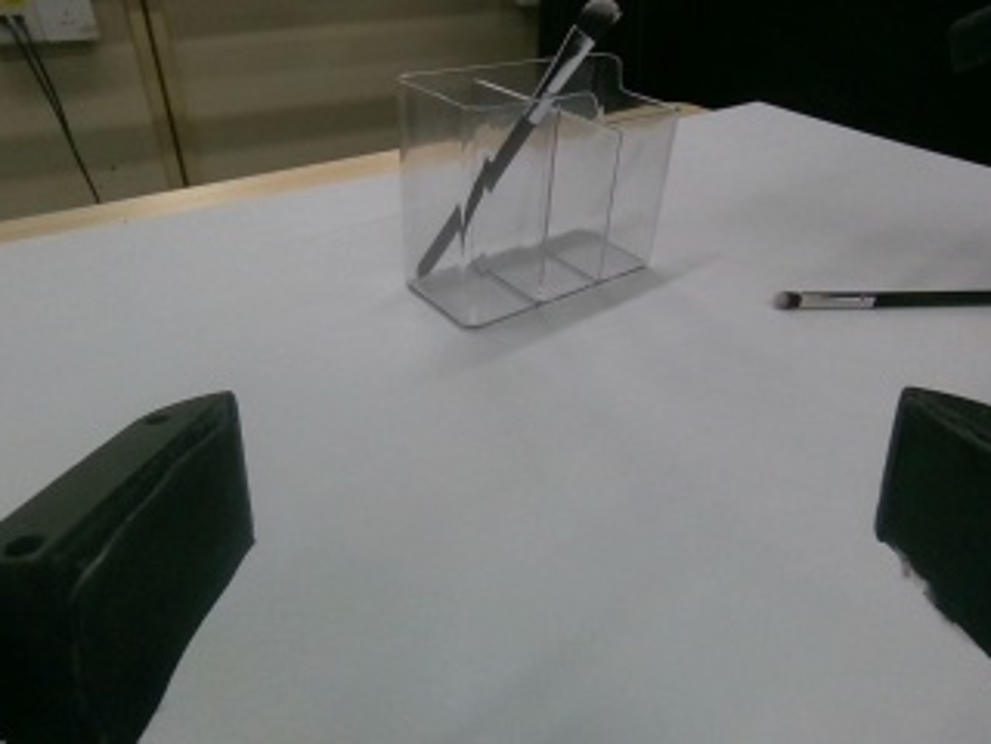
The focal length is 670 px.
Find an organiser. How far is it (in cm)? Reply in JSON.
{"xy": [531, 237], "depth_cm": 30.2}
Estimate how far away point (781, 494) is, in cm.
23.5
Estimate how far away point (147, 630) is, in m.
0.066
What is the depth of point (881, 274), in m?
0.378
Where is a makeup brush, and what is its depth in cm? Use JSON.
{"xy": [574, 54], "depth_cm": 25.9}
